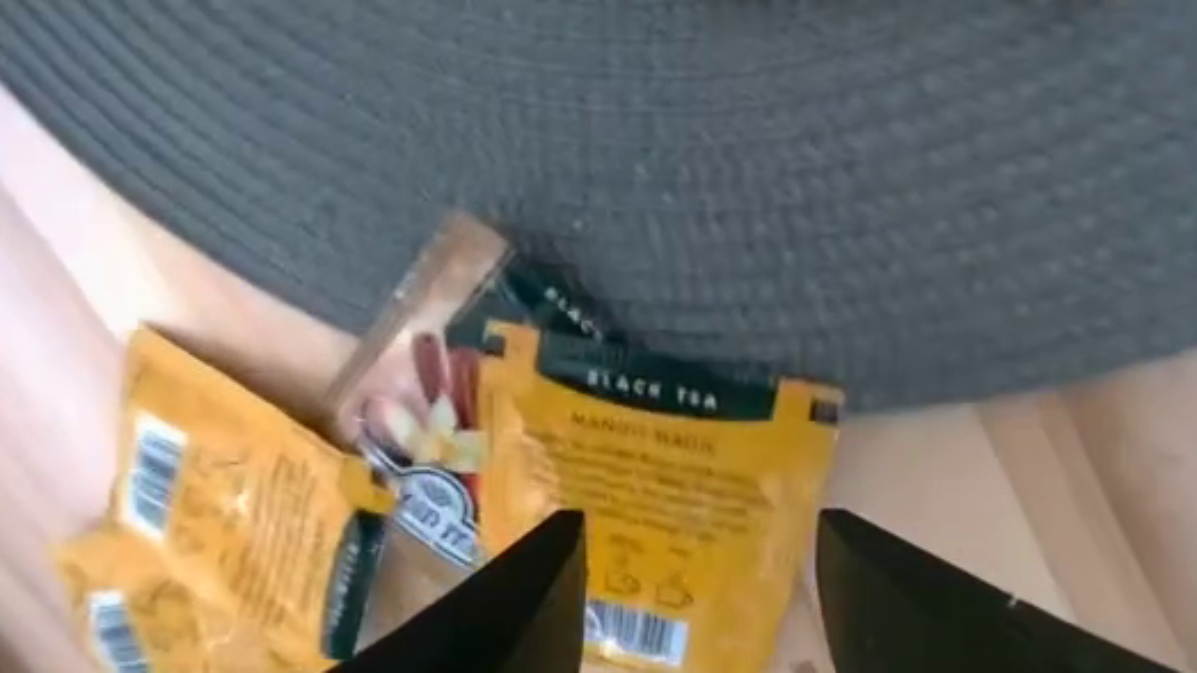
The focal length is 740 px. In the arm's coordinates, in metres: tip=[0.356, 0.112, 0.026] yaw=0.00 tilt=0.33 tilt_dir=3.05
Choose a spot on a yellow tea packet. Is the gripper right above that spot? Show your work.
Yellow tea packet: pixel (667, 527)
Spot straight below the gripper: (746, 472)
Gap right in the picture ≈ -0.015 m
Gap up in the picture ≈ -0.012 m
Picture right, in the arm's axes = (cos(yaw), sin(yaw)) = (cos(0.00), sin(0.00)) = (1.000, 0.000)
Picture up, in the arm's axes = (-sin(yaw), cos(yaw)) = (0.000, 1.000)
Move = gap right × picture right + gap up × picture up = -0.015 × (1.000, 0.000) + (-0.012) × (0.000, 1.000) = (-0.015, -0.012) m
Target = tip + move = (0.356, 0.112) + (-0.015, -0.012) = (0.341, 0.100) m
Length of the move = √((-0.015)² + (-0.012)²) = 0.019 m
Lined up (within 0.02 m)? 0.019 < 0.02, so yes
